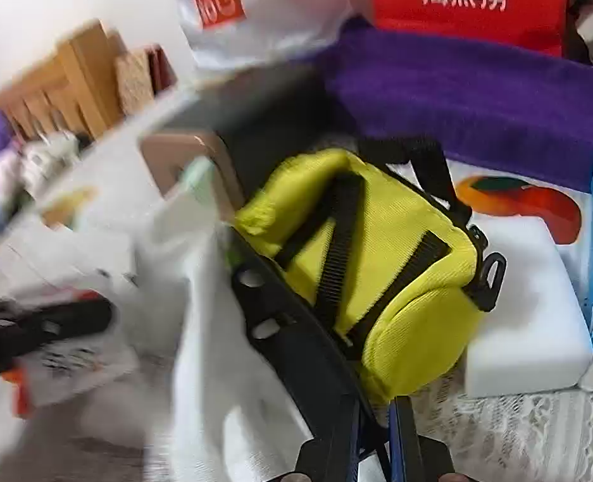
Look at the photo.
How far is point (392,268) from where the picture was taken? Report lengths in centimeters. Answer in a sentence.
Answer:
From where the picture was taken, point (392,268) is about 13.6cm away.
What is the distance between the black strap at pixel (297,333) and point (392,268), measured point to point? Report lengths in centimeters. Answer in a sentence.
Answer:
Point (392,268) lies at a distance from the black strap at pixel (297,333) of about 4.1cm.
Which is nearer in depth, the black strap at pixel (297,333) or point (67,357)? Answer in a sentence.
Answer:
Measured from the camera, the closer of the black strap at pixel (297,333) and point (67,357) is the black strap at pixel (297,333).
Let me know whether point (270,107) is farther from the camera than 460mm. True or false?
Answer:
False
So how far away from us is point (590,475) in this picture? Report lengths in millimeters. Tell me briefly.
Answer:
Point (590,475) has a depth from the camera of 94mm.
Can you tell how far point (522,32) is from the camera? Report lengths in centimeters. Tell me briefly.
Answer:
The camera sees point (522,32) at a depth of 33.0cm.
